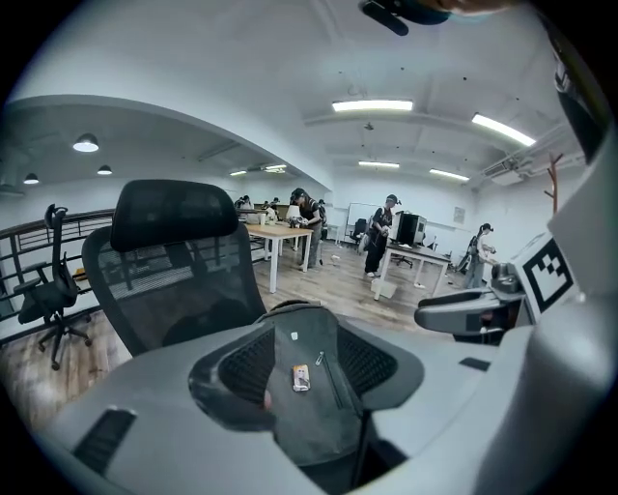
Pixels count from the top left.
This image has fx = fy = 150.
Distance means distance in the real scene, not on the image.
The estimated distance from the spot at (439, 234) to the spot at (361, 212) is 299.6 centimeters.
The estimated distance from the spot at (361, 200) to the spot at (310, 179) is 214.0 centimeters.
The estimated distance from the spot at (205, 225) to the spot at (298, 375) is 49.0 centimeters.
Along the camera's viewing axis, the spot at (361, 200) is 512.0 centimeters out.
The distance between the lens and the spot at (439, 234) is 409.6 centimeters.
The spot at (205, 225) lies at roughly 37.1 centimeters from the camera.
